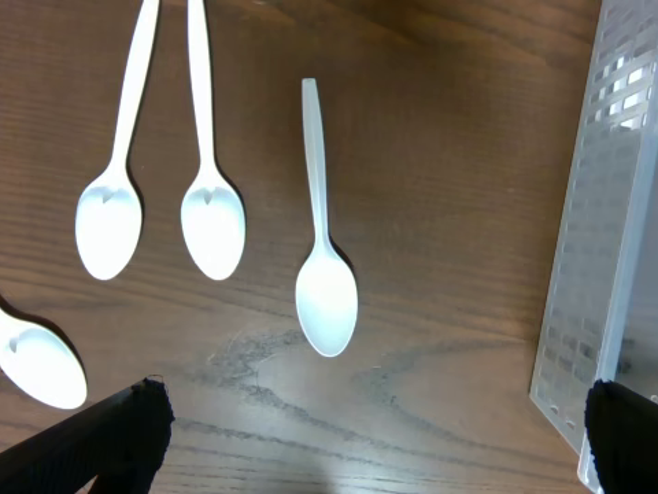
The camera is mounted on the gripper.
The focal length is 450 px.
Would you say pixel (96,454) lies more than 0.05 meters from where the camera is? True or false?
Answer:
true
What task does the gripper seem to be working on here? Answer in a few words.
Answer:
Probably putting spoons into the basket.
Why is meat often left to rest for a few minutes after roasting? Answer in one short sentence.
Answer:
Resting helps the meat hold on to its juices when it is cut.
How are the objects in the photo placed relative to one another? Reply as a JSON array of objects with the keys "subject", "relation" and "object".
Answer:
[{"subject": "white spoons", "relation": "on", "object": "wooden surface"}, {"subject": "white basket", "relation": "on", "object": "wooden surface"}, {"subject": "white basket", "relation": "to the right of", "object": "white spoons"}]
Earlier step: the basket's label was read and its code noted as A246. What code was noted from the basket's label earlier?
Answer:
The code noted from the basket's label was A246.
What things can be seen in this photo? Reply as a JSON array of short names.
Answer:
["white plastic spoons", "white perforated plastic basket", "brown wooden surface", "black gripper fingers"]
